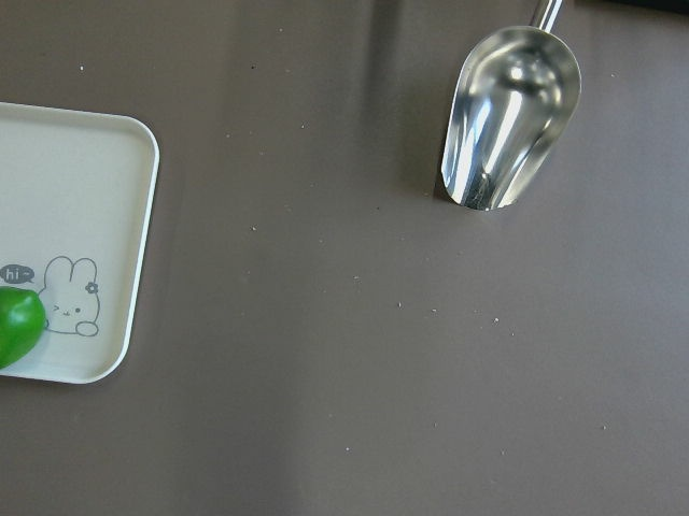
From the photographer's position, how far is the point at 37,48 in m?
0.438

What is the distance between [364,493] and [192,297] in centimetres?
21.0

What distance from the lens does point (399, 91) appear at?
44.1cm

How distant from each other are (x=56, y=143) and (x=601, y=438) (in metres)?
0.517

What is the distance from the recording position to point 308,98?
438 mm

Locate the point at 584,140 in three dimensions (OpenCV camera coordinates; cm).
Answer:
(21.0, -10.3, 43.9)

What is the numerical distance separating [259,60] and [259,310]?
0.221 metres

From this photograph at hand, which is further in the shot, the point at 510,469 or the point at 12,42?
the point at 12,42

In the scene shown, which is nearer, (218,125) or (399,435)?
(399,435)

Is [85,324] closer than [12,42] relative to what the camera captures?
Yes

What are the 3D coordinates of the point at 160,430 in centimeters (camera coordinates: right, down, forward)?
(-14.7, 13.9, 39.6)

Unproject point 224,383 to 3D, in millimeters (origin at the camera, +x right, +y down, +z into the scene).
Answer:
(-98, 103, 403)

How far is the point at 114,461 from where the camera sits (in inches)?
15.43

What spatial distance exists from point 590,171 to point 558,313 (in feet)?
0.422

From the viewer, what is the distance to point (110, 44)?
1.445 feet

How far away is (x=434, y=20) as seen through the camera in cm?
45.2

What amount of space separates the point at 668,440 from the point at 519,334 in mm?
147

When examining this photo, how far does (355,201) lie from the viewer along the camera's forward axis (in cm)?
42.6

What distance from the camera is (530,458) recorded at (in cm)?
40.1

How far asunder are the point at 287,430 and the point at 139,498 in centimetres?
12.6

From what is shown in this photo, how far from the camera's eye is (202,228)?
42.0cm
